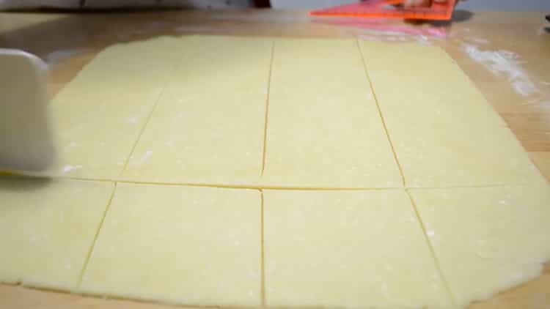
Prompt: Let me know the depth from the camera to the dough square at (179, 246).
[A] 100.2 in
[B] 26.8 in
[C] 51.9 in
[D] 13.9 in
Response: D

